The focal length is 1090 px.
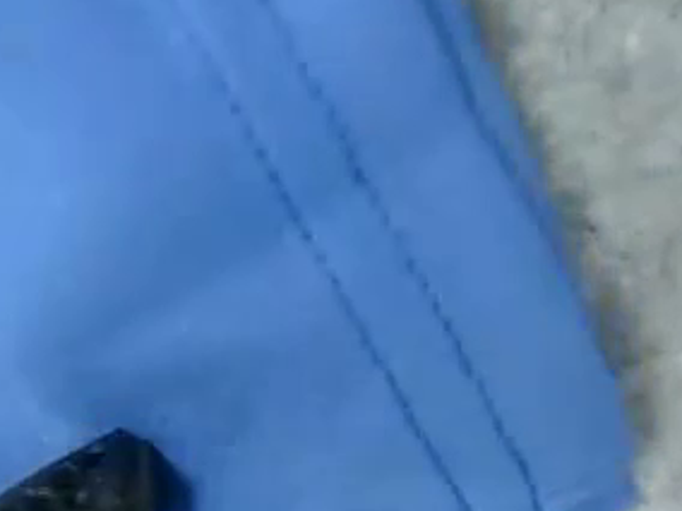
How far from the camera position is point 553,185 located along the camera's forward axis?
0.128 m

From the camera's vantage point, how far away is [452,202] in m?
0.126

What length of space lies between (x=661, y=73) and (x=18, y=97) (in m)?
0.071

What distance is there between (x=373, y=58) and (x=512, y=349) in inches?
1.51

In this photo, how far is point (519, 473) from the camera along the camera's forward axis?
136 millimetres

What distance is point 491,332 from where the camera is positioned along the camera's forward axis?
0.432 feet

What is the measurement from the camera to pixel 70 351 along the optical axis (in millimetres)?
129

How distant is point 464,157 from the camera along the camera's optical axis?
12.4 cm

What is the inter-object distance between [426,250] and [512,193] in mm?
12

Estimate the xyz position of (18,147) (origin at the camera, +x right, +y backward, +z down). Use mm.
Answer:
(-38, -125, -13)

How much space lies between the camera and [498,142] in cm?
12.4

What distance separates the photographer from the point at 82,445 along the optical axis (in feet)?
0.436

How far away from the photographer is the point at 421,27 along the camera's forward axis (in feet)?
0.392

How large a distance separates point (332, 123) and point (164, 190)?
0.021m

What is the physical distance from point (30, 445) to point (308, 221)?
0.150 feet

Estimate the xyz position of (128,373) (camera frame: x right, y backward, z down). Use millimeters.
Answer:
(-26, -130, 14)

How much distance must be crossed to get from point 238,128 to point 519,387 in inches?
1.80

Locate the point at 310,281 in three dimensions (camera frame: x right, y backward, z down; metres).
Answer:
(-0.004, -0.129, 0.003)
